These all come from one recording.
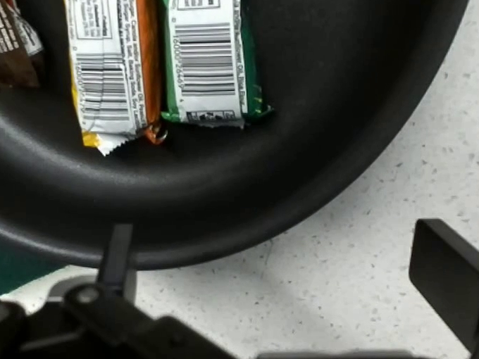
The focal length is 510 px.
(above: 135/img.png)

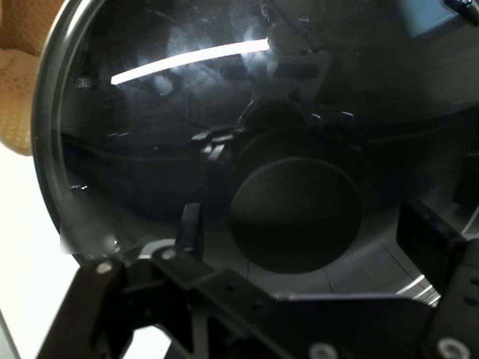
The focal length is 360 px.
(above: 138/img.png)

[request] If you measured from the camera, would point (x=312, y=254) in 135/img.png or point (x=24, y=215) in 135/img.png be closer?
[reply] Point (x=24, y=215) in 135/img.png
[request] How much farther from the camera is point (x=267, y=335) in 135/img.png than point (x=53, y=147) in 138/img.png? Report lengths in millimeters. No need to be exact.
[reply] 103 mm
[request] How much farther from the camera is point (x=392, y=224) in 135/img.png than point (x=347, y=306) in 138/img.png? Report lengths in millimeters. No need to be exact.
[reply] 184 mm
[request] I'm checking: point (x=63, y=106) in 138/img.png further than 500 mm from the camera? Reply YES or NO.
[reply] NO
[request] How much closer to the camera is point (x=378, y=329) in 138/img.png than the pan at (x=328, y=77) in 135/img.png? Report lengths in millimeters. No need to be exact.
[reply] 155 mm
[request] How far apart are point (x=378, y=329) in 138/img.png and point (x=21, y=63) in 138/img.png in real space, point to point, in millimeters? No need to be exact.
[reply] ~243 mm
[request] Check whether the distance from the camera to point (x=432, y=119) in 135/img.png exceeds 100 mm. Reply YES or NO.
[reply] YES
